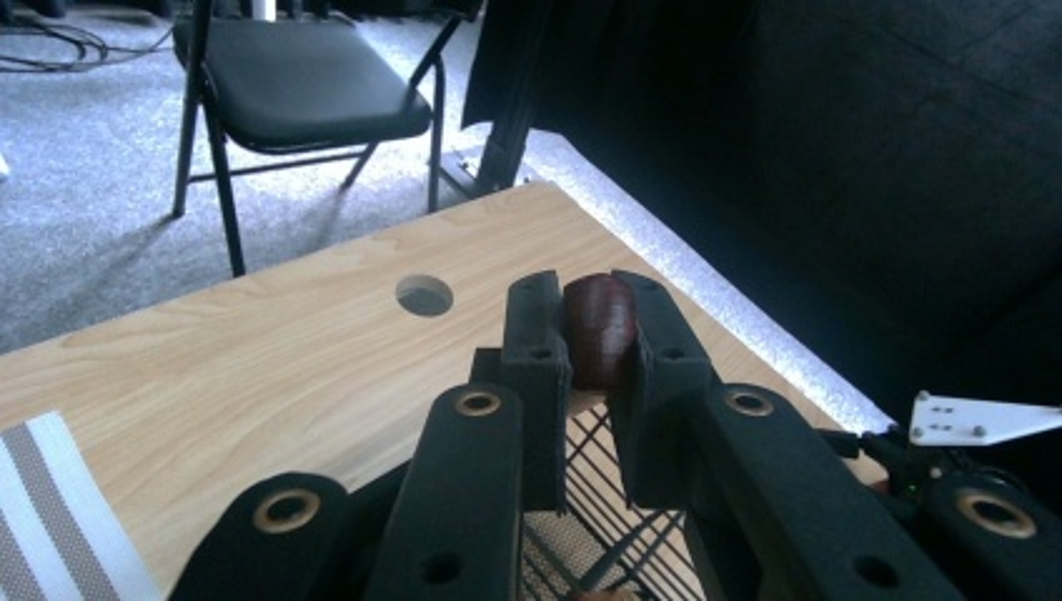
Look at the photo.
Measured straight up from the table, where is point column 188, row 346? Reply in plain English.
It's 0.000 metres up.

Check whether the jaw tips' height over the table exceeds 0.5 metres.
Nope

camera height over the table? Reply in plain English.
It's 0.345 metres up.

